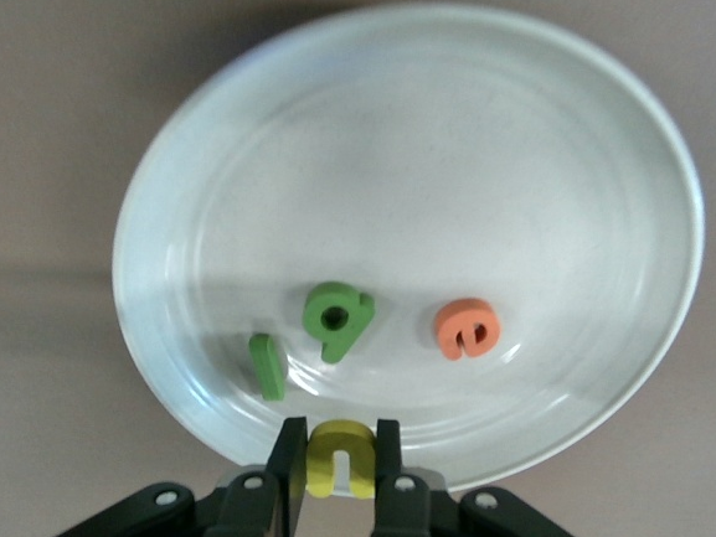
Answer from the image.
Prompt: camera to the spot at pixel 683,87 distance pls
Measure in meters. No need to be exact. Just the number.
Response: 0.15

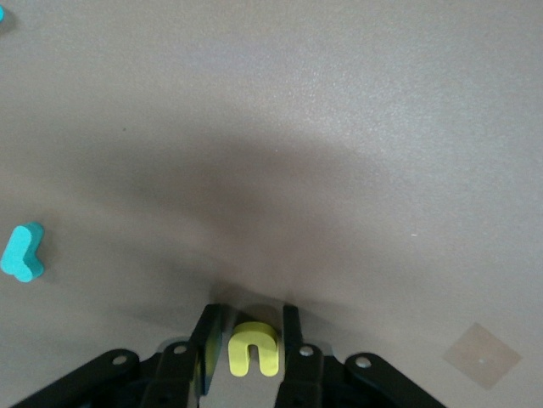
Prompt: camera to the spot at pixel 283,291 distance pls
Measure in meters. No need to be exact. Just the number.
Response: 0.15

